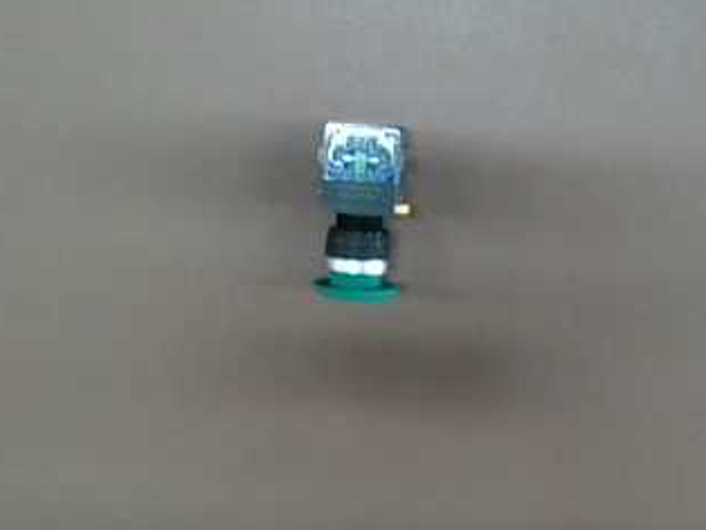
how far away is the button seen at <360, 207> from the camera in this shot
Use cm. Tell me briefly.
Along the camera's viewing axis, the button seen at <360, 207> is 37.7 cm out.
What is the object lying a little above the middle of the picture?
It's an industrial-style push-button switch with a green cap.
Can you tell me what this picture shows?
A push-button switch with a green mushroom-shaped cap, a black collar and a boxy contact block lies on its side on a plain greyish-brown surface.
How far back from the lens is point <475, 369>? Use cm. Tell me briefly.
Point <475, 369> lies at roughly 41.7 cm from the camera.
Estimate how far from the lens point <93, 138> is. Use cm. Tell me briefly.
Seen from the camera, point <93, 138> lies at a depth of 41.3 cm.
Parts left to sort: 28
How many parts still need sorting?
28 parts
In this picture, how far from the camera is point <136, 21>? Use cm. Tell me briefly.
The depth of point <136, 21> is 39.9 cm.
